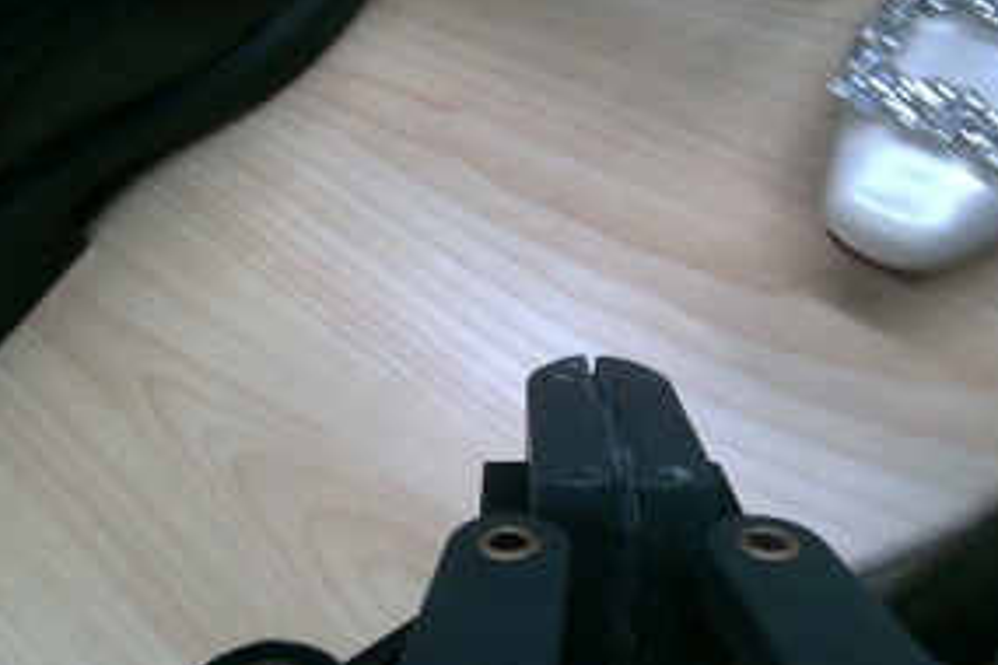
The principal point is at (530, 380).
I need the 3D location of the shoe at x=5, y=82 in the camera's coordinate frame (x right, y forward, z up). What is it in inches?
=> (-5.9, 8.5, 3.4)
